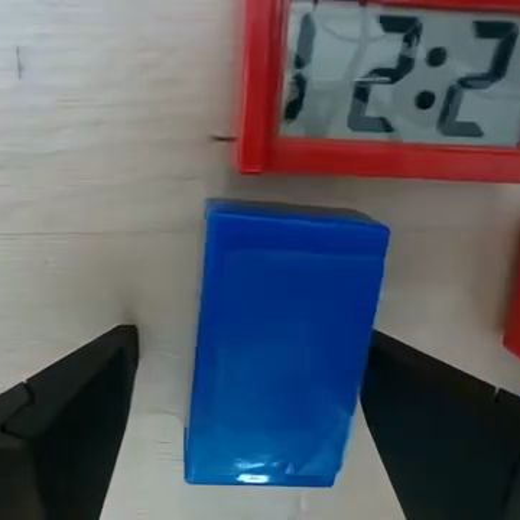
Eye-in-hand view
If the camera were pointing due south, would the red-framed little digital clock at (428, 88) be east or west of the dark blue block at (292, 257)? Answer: west
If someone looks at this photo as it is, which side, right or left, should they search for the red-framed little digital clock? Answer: right
